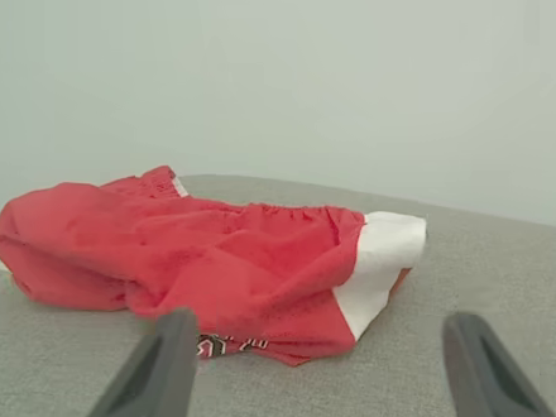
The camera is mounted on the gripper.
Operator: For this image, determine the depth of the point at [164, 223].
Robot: I'd estimate 14.0in.
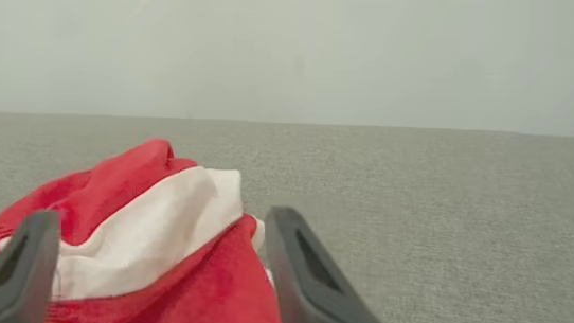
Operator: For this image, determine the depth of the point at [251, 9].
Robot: I'd estimate 24.1in.
